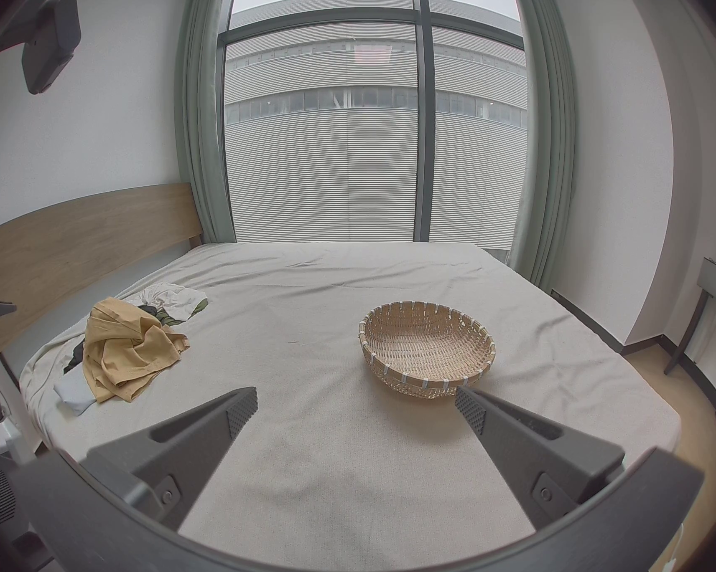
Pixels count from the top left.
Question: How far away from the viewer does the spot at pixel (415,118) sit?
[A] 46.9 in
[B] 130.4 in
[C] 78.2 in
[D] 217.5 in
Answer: A

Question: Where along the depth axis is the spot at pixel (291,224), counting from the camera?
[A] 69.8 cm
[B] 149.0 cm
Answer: B

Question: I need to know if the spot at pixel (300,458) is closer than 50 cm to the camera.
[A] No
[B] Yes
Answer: B

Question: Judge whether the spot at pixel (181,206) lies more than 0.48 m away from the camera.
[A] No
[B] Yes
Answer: B

